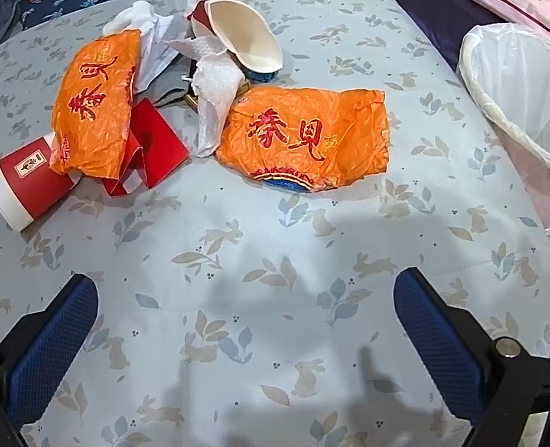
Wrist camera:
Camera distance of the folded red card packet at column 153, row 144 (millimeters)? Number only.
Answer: 292
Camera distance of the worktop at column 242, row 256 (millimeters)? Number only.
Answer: 246
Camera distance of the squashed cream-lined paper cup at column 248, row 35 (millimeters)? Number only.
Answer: 272
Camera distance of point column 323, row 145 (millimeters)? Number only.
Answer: 271
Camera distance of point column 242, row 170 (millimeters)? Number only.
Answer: 271
